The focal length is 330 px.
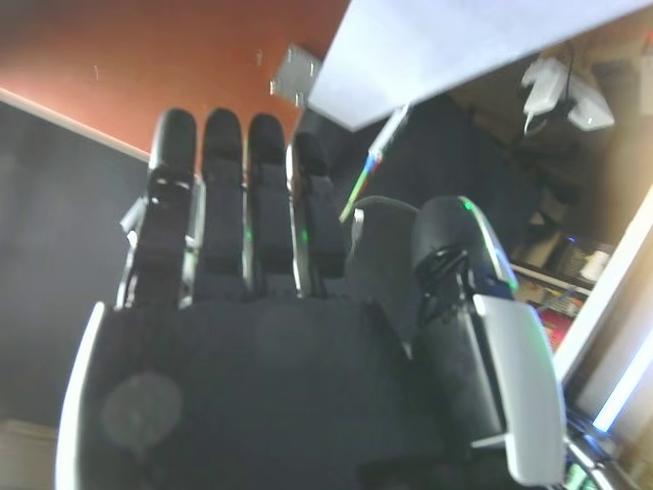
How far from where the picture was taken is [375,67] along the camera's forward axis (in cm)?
38.7

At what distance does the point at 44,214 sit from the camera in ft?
1.921

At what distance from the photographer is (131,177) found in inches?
25.35

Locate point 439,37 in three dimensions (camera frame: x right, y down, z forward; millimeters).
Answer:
(103, -210, 292)

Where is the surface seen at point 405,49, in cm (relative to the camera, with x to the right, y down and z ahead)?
(8.1, -22.3, 33.1)

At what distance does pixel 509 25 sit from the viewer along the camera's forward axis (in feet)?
0.805

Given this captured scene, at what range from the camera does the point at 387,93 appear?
42.5 centimetres

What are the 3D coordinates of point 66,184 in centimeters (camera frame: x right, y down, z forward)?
(-49.5, -15.0, 59.3)

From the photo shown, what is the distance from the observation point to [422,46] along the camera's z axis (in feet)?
1.032

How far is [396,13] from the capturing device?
0.293 metres

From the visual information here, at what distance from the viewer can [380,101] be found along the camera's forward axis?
1.487 feet

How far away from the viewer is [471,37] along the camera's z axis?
0.899 feet
